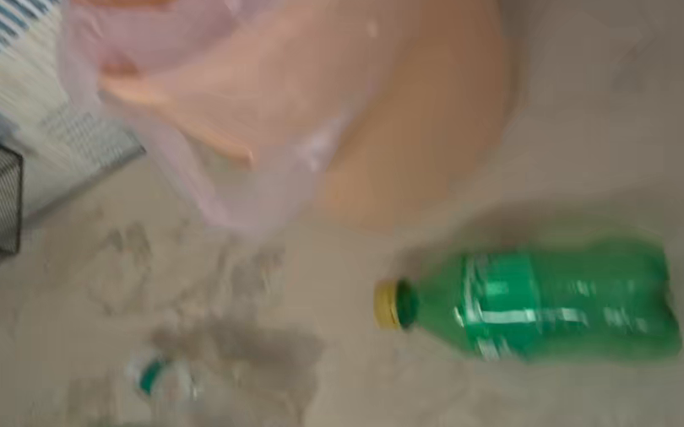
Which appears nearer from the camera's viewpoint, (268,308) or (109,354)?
(268,308)

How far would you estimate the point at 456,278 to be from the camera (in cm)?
36.6

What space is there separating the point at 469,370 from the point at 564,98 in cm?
18.9

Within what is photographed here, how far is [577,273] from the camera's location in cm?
33.9

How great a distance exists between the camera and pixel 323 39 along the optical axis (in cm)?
24.2

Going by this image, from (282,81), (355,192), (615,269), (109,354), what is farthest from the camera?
(109,354)

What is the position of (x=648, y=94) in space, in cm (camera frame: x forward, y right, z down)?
(41.4, 19.2, -7.5)

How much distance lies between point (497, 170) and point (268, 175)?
0.222m

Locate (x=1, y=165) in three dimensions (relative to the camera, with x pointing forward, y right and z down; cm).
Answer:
(60.6, -40.3, -5.1)

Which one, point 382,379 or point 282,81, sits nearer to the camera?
point 282,81

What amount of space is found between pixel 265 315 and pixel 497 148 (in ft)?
0.721

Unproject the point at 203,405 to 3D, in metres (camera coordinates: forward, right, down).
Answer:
(0.477, -0.119, 0.150)

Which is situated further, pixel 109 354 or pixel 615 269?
pixel 109 354

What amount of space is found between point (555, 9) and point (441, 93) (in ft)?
0.564

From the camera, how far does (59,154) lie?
636 millimetres

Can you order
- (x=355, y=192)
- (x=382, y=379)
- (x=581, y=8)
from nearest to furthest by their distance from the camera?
(x=355, y=192), (x=382, y=379), (x=581, y=8)

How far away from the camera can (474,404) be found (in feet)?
1.299

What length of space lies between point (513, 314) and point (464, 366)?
0.072 meters

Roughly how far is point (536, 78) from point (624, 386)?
0.663 feet

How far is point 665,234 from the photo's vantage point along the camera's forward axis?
38.3 centimetres

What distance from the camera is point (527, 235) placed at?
0.416 meters

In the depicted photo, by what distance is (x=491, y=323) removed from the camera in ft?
1.157

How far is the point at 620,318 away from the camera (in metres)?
0.331
